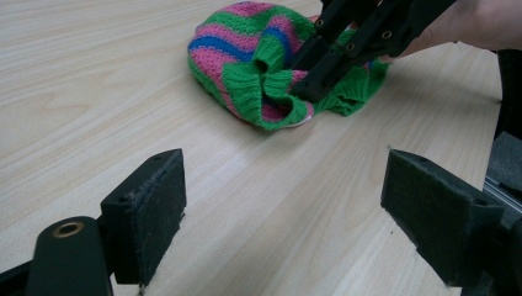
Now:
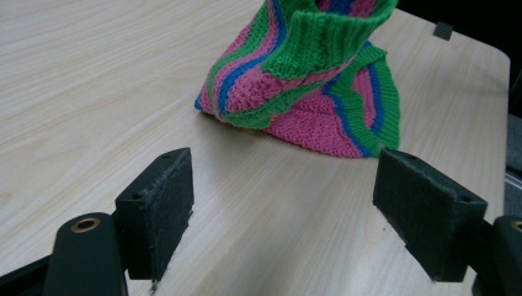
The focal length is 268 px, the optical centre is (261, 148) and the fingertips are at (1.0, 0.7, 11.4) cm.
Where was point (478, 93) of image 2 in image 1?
[473, 94]
